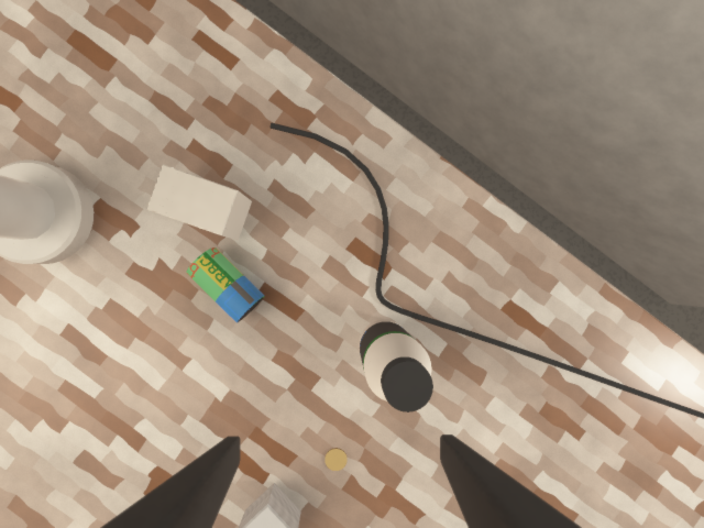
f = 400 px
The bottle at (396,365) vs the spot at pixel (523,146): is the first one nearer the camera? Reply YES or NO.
YES
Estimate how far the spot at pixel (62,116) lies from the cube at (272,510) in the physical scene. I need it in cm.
39.3 cm
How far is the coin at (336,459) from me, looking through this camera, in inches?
14.3 in
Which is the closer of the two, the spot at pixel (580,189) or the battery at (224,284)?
the battery at (224,284)
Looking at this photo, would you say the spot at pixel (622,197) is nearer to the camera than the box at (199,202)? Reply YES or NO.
NO
